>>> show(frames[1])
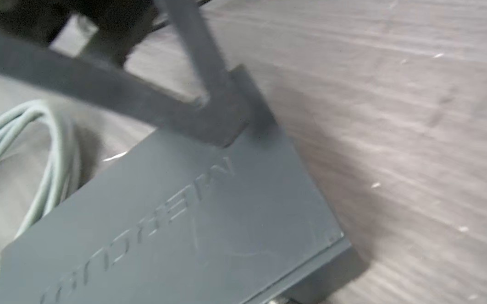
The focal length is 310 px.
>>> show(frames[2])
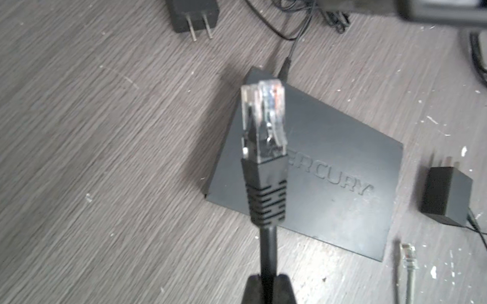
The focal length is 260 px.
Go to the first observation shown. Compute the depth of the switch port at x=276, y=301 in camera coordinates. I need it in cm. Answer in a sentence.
The switch port at x=276, y=301 has a depth from the camera of 8.7 cm.
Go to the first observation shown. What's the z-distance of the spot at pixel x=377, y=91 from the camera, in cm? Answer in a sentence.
Measured from the camera, the spot at pixel x=377, y=91 is 13.5 cm away.
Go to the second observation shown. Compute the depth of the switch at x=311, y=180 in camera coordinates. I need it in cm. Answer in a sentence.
The camera sees the switch at x=311, y=180 at a depth of 20.3 cm.
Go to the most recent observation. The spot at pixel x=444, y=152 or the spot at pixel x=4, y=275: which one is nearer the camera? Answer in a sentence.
From the camera's viewpoint, the closer of the spot at pixel x=444, y=152 and the spot at pixel x=4, y=275 is the spot at pixel x=4, y=275.
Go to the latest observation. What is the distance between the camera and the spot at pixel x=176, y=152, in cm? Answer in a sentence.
The z-distance from the camera to the spot at pixel x=176, y=152 is 20.4 cm.
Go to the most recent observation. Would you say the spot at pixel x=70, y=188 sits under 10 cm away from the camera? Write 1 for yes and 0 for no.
0
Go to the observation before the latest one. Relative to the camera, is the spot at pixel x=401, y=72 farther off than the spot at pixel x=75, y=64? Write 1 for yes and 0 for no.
1
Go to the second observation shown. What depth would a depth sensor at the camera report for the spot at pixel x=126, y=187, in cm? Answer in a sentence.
The range from the camera to the spot at pixel x=126, y=187 is 19.3 cm.
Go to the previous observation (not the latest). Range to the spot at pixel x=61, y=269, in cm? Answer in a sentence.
The image puts the spot at pixel x=61, y=269 at a depth of 14.6 cm.
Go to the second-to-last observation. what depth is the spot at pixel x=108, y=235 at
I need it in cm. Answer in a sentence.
The spot at pixel x=108, y=235 appears at a camera distance of 14.2 cm.
